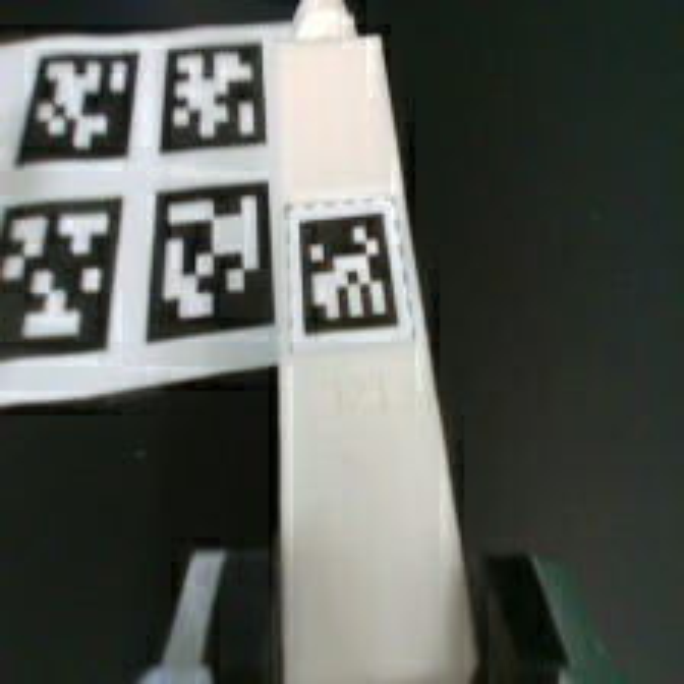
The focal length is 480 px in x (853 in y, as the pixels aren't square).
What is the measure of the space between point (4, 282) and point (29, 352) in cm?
2.6

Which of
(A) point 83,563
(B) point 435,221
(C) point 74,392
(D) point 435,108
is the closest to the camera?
(A) point 83,563

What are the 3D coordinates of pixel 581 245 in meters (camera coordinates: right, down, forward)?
(0.101, -0.022, 0.209)

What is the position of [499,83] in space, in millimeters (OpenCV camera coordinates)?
(79, -74, 250)

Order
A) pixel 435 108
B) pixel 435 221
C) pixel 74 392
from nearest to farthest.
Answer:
pixel 74 392 < pixel 435 221 < pixel 435 108

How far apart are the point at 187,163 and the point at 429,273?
11.1cm

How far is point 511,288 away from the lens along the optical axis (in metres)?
0.198

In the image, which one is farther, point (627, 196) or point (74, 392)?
point (627, 196)

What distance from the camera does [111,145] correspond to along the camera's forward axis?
22.0 cm

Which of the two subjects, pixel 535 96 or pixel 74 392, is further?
pixel 535 96

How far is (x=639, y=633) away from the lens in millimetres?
148

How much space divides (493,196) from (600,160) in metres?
0.057

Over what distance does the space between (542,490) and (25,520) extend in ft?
0.554

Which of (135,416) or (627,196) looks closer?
(135,416)

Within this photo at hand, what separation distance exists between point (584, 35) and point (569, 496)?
174 mm

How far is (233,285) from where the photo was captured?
192 millimetres

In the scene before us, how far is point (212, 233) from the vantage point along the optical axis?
202mm

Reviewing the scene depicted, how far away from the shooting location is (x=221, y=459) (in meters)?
0.164

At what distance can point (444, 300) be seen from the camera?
0.194 m

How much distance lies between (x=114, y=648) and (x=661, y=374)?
0.197m

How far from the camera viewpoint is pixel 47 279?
0.621ft

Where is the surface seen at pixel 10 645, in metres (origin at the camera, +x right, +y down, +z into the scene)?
(-0.098, 0.050, 0.139)

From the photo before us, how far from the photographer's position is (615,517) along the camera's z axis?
0.162m
